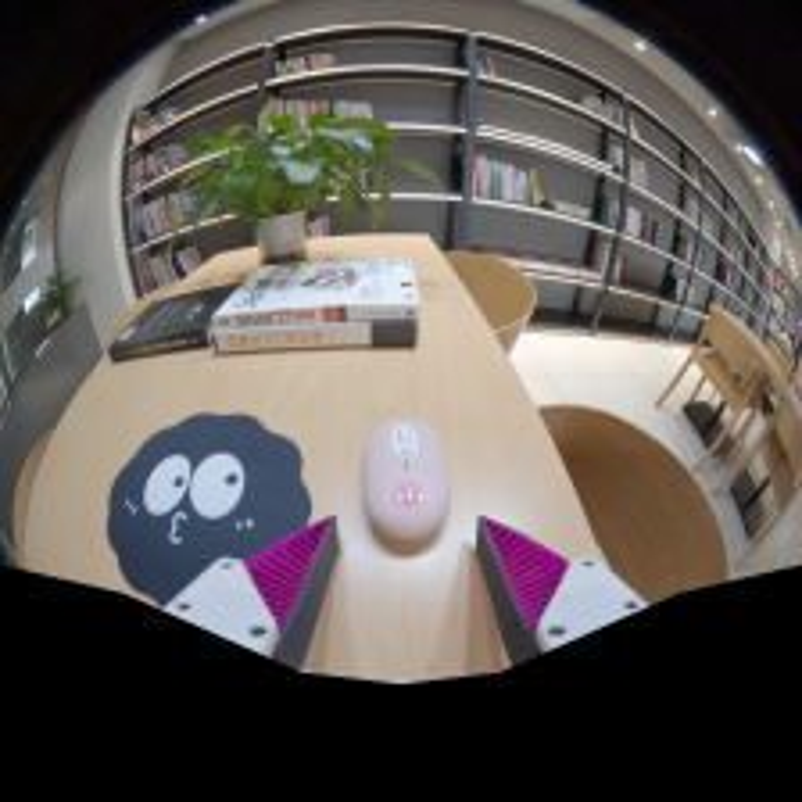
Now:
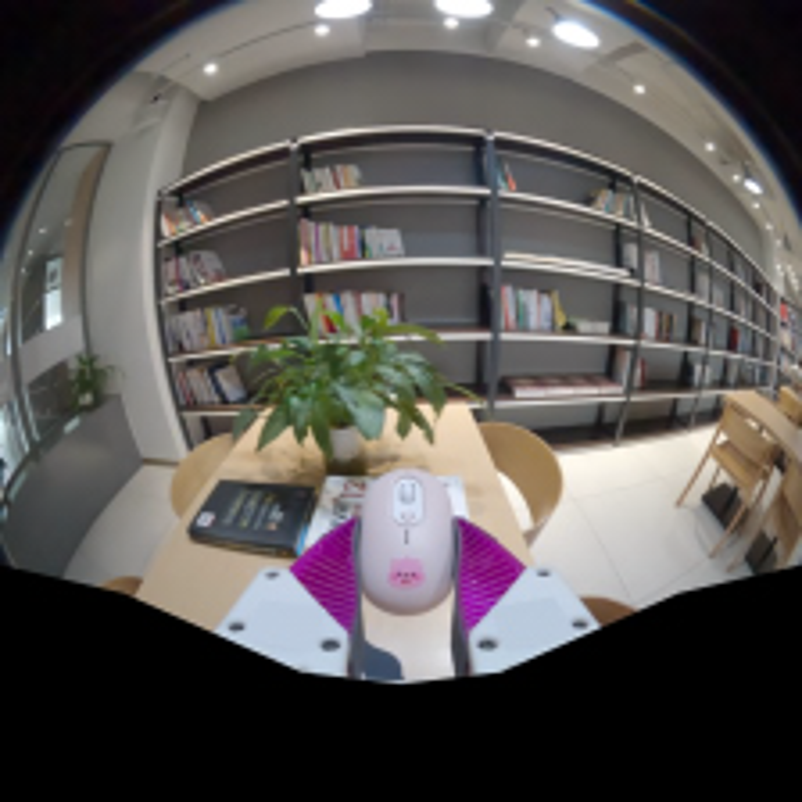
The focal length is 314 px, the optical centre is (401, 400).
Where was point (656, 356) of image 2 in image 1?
[639, 255]
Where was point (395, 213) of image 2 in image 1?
[368, 90]
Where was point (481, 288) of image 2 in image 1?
[454, 159]
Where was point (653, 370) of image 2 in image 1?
[634, 270]
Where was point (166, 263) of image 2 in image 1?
[134, 164]
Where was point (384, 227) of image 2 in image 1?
[355, 100]
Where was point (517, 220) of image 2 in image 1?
[496, 104]
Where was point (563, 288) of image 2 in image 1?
[542, 170]
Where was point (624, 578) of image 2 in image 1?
hidden
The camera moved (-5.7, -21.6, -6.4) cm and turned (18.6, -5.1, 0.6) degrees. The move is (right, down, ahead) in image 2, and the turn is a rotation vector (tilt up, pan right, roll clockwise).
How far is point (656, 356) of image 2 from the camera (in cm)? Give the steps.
In image 1: (639, 255)
Lens distortion: too large to triangulate
Estimated depth ≈ 205.0 cm
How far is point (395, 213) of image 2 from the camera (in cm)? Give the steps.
In image 1: (368, 90)
Lens distortion: too large to triangulate
Estimated depth ≈ 170.9 cm
